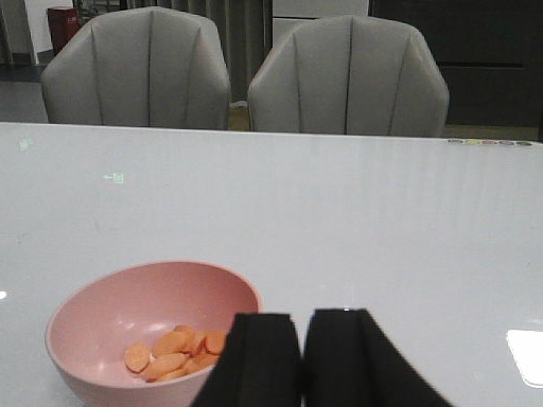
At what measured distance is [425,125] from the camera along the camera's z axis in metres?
1.199

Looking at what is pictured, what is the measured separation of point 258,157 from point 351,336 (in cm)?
70.0

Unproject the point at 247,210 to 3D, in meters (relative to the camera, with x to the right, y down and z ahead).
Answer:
(-0.028, 0.008, 0.624)

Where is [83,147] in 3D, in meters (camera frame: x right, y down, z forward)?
(-0.296, -0.088, 0.840)

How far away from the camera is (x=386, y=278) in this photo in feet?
1.591

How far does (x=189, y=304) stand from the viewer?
0.400 metres

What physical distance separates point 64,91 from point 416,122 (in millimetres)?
875

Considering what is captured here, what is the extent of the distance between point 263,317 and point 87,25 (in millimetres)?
1462

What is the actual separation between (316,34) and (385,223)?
2.747 feet

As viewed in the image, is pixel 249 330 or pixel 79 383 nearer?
pixel 249 330

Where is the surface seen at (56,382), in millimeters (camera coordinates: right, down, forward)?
(-148, 123, 367)

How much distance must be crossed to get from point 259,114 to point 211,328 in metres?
0.908

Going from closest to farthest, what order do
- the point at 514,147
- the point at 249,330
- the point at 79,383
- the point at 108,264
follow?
the point at 249,330 < the point at 79,383 < the point at 108,264 < the point at 514,147

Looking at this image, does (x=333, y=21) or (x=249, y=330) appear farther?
(x=333, y=21)

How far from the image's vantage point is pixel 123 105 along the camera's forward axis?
55.99 inches

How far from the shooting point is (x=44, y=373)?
37.5cm

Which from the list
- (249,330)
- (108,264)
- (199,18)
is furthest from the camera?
(199,18)

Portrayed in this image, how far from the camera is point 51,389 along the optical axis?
0.361 m

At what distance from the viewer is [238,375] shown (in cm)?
8.8

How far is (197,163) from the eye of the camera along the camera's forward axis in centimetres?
77.1

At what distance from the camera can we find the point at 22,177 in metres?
0.724

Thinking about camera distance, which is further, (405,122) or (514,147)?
(405,122)

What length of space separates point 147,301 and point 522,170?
1.910 feet
